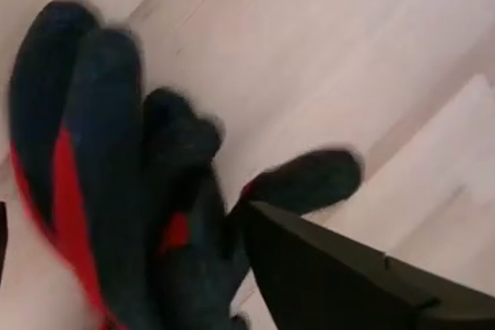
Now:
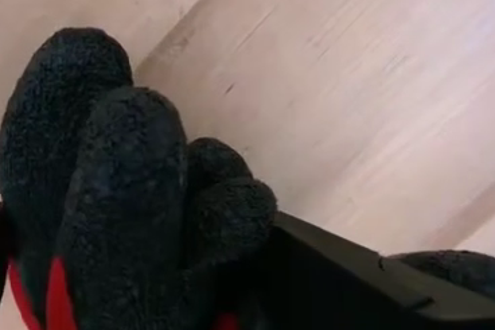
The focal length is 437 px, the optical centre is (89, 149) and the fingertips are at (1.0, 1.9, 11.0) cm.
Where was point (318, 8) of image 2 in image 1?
out of view
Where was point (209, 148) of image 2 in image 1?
[165, 96]
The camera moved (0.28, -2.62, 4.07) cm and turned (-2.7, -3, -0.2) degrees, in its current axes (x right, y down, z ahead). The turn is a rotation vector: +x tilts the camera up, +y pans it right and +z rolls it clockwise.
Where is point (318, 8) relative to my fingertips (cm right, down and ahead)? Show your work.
In image 1: out of view, so can't triangulate
Estimated depth ≈ 11.8 cm
Right of the camera = (x − centre x) × depth ÷ focal length = (318 − 89) × 11.8 ÷ 437 = 6.2 cm
Down from the camera = (y − centre y) × depth ÷ focal length = (8 − 149) × 11.8 ÷ 437 = -3.8 cm
From the fingertips = (right, down, depth) − fingertips = (6.2, -3.8, 11.8) − (1.0, 1.9, 11.0) = (5.2, -5.7, 0.8) cm
Between the fingers? no
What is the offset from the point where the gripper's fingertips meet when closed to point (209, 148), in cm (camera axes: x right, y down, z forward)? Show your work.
In image 1: (165, 96)
Lens distortion: small
Without the rotation = (165, 96) rotated by (2.7, 3, 0.2) degrees = (190, 75)
Shift in y = 75 − 148 = -73 px
Pixels from centre = 75 − 149 = -74 px
Depth = (focal length × move down − pixels from centre × move ahead) ÷ shift = (437 × (-2.62) − (-74) × 4.07) ÷ (-73) = (-1144.94 − (-301.18)) ÷ (-73) = -843.76 ÷ (-73) = 11.6 cm
Right of the camera = (x − centre x) × depth ÷ focal length = (209 − 89) × 11.6 ÷ 437 = 3.2 cm
Down from the camera = (y − centre y) × depth ÷ focal length = (148 − 149) × 11.6 ÷ 437 = 0.0 cm
From the fingertips = (right, down, depth) − fingertips = (3.2, 0.0, 11.6) − (1.0, 1.9, 11.0) = (2.2, -1.9, 0.6) cm
Between the fingers? maybe
